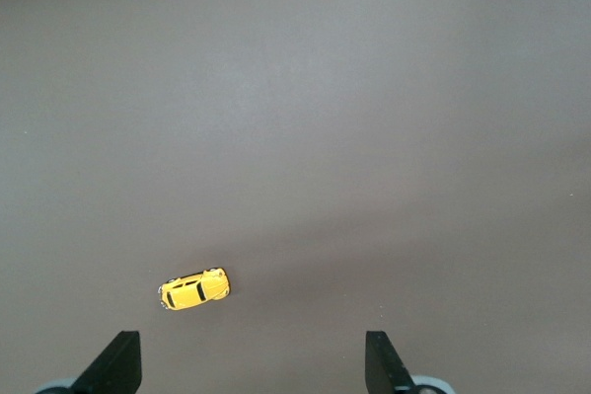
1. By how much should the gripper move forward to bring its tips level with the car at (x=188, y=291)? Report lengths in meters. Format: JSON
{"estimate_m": 0.407}
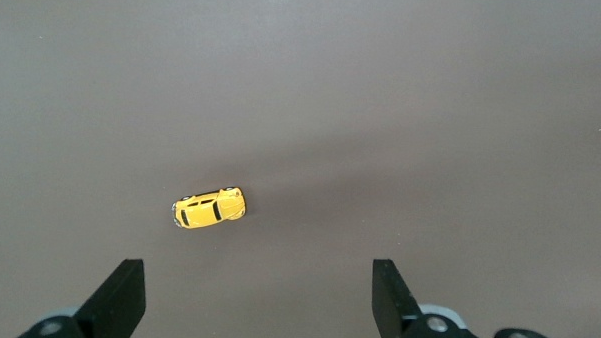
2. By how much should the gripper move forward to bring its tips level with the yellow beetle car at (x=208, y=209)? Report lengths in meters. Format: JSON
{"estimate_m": 0.399}
